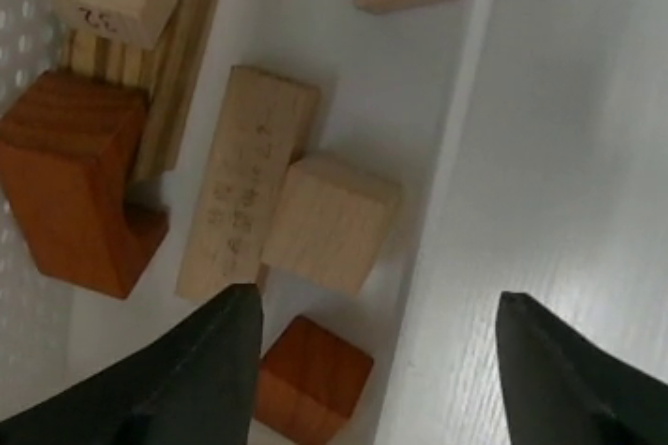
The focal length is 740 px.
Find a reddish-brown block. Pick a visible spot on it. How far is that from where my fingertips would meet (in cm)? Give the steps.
Where the fingertips would meet: pixel (371, 317), depth ≈ 14.9 cm
Reddish-brown block: pixel (316, 374), depth ≈ 21.8 cm
Forward = object depth - fingertip depth = 21.8 - 14.9 = 6.9 cm
Right of the fingertips ≈ -1.8 cm
Down from the fingertips ≈ 2.7 cm
Straight-line distance = sqrt(forward^2 + right^2 + down^2) = sqrt(6.9^2 + (-1.8)^2 + 2.7^2) = 7.6 cm
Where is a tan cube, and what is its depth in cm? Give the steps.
Position in the image: (336, 209)
Edge pixels: (278, 201), (381, 242)
Size in pixels = sqrt((381 - 278)^2 + (242 - 201)^2) = 111 px
Actual size ≈ 3.1 cm
Distance = focal length * actual size / size in pixels = 740 * 3.1 / 111 = 20.7 cm
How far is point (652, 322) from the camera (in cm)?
22.1
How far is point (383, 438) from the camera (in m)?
0.240
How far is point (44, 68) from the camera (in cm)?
20.6
